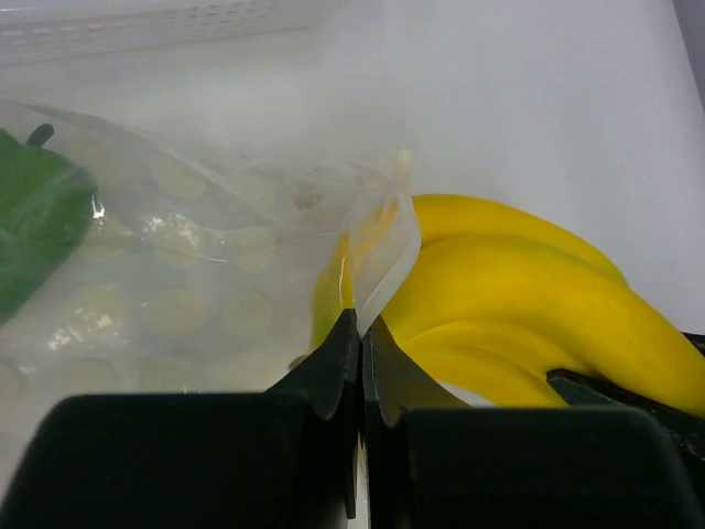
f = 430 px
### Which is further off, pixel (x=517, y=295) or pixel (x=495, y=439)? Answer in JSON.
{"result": "pixel (x=517, y=295)"}

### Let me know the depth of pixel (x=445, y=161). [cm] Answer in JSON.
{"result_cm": 33.6}

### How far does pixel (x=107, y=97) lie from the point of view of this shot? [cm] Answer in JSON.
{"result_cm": 24.3}

